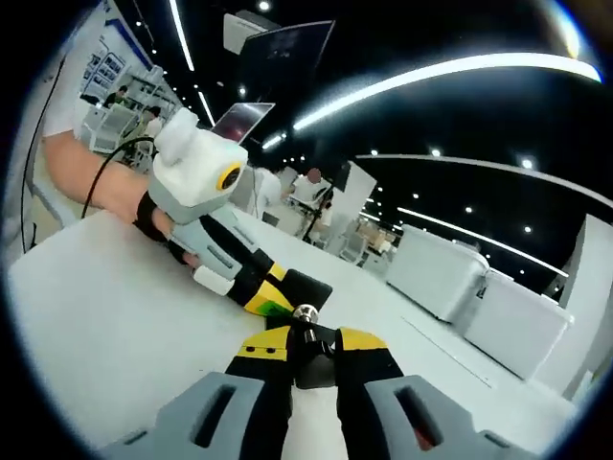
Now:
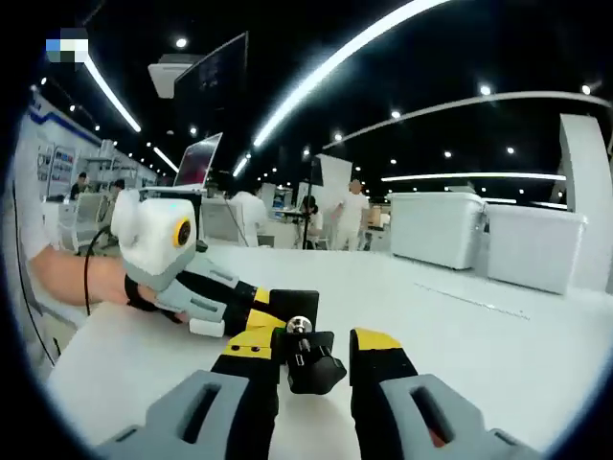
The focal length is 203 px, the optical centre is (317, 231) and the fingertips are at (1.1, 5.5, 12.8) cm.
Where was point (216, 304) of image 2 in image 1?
[232, 261]
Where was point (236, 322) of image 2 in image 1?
[243, 285]
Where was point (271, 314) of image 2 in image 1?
[282, 293]
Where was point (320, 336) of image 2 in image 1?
[325, 332]
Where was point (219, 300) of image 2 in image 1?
[236, 258]
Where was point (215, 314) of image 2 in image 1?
[229, 271]
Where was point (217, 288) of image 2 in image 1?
[236, 246]
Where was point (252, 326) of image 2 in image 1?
[261, 297]
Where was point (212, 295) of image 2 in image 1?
[229, 250]
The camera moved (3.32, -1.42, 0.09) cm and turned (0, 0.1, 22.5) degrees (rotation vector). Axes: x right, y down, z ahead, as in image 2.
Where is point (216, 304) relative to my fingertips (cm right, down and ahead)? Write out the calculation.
In image 1: (232, 261)
Lens distortion: too large to triangulate
Depth by eye ≈ 15.5 cm
Right of the camera ≈ -8.9 cm
Down from the camera ≈ 6.4 cm
Offset = (right, down, depth) − fingertips = (-8.9, 6.4, 15.5) − (1.1, 5.5, 12.8) = (-10.0, 0.9, 2.7) cm
Between the fingers? no
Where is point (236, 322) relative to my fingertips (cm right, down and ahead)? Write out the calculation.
In image 1: (243, 285)
Lens distortion: too large to triangulate
Depth by eye ≈ 15.1 cm
Right of the camera ≈ -7.0 cm
Down from the camera ≈ 7.8 cm
Offset = (right, down, depth) − fingertips = (-7.0, 7.8, 15.1) − (1.1, 5.5, 12.8) = (-8.1, 2.3, 2.3) cm
Between the fingers? no
